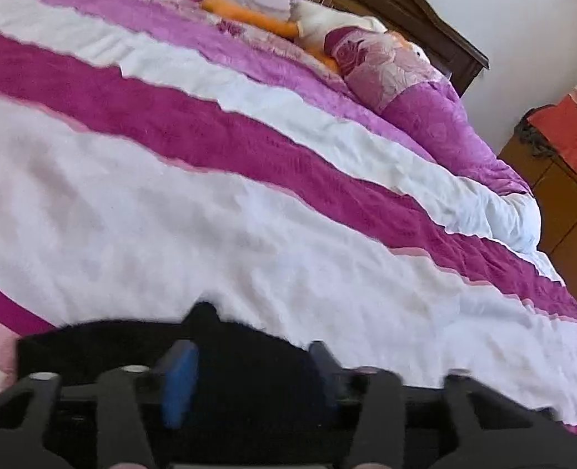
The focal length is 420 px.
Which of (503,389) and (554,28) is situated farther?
(554,28)

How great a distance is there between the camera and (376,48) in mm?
1012

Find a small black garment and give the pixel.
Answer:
[241, 343]

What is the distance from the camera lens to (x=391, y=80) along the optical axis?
97.6 centimetres

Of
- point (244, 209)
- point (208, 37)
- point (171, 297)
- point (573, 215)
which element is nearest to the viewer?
point (171, 297)

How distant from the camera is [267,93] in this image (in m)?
0.611

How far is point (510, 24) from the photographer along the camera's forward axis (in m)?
1.845

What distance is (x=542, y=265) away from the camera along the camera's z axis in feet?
2.721

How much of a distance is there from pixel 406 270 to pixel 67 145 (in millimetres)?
318

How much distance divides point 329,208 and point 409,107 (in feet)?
2.178

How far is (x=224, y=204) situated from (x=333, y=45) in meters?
1.034

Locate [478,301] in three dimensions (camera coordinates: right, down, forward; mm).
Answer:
(204, 69, 405)

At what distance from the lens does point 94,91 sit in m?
0.381

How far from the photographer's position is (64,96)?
0.342m

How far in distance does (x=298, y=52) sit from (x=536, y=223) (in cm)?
78.3

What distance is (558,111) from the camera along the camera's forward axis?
6.464ft

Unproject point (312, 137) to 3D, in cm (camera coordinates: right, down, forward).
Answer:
(3.5, -13.8, 58.0)

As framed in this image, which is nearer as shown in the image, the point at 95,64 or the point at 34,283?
the point at 34,283
